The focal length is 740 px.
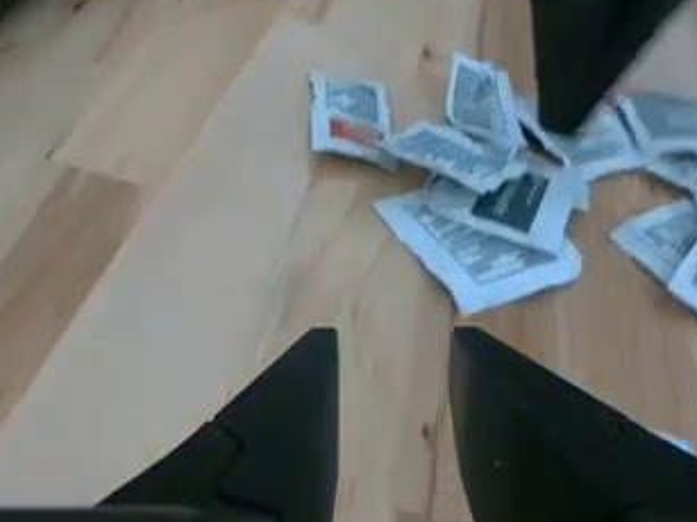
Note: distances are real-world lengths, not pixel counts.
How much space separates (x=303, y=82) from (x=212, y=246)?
0.359ft

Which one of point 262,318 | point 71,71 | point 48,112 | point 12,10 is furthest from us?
point 12,10

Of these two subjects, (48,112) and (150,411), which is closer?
(150,411)

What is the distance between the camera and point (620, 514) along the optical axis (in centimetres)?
5.9

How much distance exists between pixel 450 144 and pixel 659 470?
217 millimetres

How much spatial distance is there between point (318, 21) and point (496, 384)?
0.293 meters

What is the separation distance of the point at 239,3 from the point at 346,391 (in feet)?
0.740

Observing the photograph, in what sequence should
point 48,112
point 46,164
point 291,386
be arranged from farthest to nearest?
point 48,112
point 46,164
point 291,386

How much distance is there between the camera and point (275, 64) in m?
0.307

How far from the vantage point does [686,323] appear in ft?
0.778

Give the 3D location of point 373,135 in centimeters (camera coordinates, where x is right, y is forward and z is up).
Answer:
(0.9, 27.8, 4.8)

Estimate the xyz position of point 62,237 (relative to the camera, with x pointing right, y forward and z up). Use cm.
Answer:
(-8.2, 20.9, 0.7)

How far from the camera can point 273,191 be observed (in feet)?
0.801

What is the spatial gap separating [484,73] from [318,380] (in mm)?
269

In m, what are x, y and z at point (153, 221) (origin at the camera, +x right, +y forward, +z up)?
(-0.059, 0.222, 0.012)

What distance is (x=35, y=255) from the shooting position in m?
0.202

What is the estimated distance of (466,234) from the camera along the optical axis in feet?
0.786

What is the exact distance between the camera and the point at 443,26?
1.217 ft

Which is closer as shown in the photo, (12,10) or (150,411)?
(150,411)

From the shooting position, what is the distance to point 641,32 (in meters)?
0.216

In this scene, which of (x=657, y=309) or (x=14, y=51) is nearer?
(x=657, y=309)

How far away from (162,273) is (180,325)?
2.0cm

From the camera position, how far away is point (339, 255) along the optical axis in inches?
8.96
